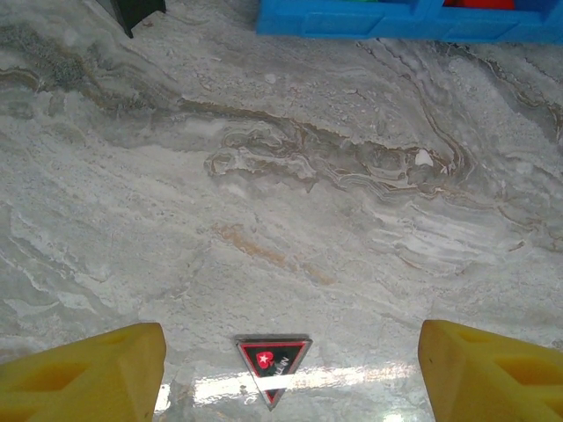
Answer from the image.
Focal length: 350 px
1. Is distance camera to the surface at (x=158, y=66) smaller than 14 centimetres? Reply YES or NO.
NO
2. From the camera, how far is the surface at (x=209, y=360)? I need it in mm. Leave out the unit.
297
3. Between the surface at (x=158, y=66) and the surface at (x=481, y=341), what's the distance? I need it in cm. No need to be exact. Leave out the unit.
33
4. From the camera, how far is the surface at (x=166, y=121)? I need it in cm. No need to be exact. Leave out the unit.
31
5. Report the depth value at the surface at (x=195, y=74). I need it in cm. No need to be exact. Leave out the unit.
32
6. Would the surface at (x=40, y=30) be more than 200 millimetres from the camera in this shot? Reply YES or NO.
YES
